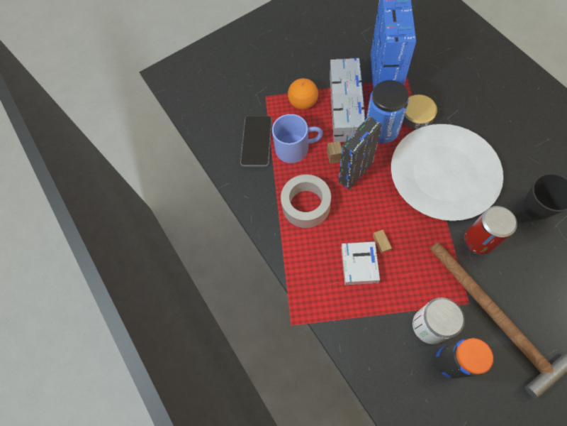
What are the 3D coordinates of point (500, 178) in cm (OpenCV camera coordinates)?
(50.0, -7.9, 100.1)

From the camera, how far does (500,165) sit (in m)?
1.013

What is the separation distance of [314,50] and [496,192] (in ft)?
2.007

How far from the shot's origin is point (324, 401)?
149.5 centimetres

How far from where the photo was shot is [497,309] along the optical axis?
2.891 ft

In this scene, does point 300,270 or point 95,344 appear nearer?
point 300,270

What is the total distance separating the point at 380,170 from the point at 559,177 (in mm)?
377

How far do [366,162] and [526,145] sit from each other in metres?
0.401

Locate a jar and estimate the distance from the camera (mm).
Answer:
[388,108], 949 mm

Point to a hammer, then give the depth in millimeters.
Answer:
(507, 326), 868 millimeters

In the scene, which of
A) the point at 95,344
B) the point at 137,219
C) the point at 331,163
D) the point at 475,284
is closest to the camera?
the point at 475,284

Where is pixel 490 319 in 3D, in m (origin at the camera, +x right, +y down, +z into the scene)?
(0.429, 0.220, 0.900)

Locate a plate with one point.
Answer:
(446, 172)

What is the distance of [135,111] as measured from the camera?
6.654 ft

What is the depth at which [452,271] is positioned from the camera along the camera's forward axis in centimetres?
92.4

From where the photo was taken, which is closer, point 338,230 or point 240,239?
point 338,230

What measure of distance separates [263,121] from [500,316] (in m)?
0.704

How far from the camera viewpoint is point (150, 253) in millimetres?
1137

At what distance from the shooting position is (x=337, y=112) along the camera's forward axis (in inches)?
41.19

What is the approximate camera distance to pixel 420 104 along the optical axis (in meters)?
1.072
